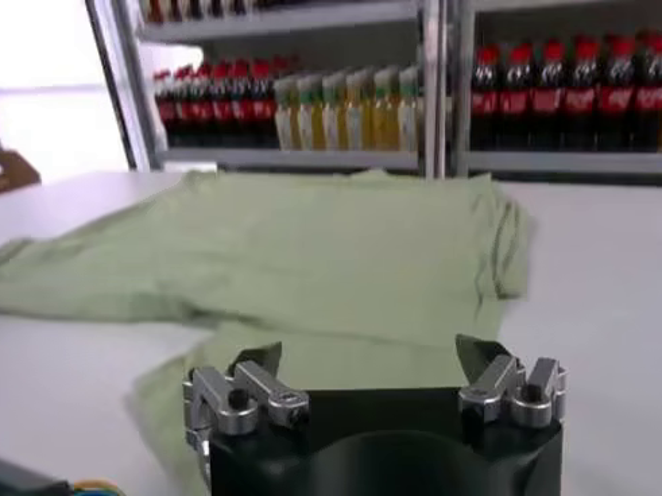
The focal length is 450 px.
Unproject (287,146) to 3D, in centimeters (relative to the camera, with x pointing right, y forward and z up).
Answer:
(-8.3, 88.4, 19.8)

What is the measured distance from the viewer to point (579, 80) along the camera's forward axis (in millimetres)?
663

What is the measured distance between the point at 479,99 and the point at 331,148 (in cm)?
27.6

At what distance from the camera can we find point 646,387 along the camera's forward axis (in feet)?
0.783

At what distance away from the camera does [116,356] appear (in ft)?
1.032

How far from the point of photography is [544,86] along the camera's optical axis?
0.688 metres

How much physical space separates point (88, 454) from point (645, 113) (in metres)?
0.800

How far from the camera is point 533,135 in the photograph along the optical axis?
2.305 feet

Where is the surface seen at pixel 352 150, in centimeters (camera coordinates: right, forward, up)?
(4.1, 82.6, 18.0)

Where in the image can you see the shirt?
(329, 248)

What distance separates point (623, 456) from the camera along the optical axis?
20.6 cm

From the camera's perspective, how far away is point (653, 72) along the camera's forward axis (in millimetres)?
636

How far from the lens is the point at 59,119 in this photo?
2377 millimetres
